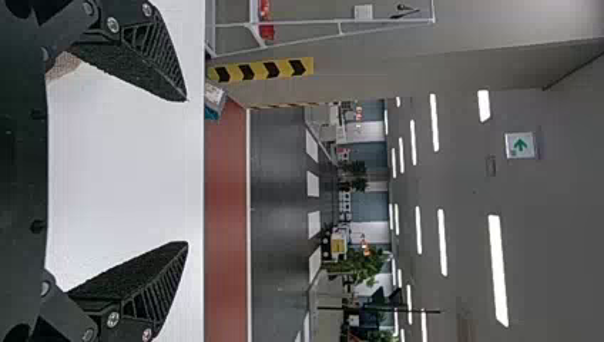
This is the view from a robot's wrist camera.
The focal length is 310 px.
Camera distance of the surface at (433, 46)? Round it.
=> I'd estimate 2.03 meters.
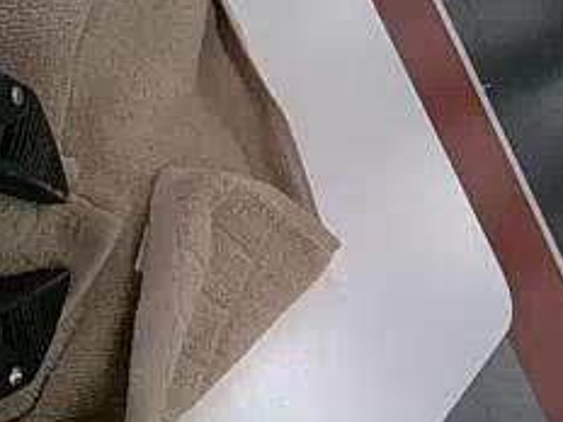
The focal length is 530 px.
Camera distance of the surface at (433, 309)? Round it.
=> I'd estimate 0.41 meters.
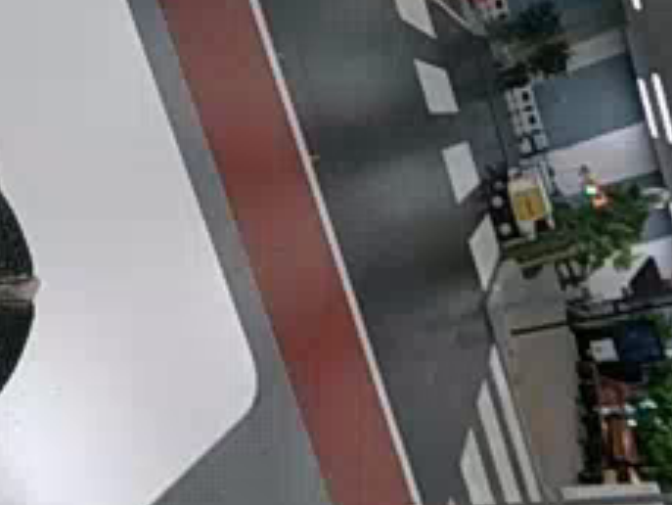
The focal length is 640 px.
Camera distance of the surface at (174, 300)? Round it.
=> I'd estimate 0.48 meters.
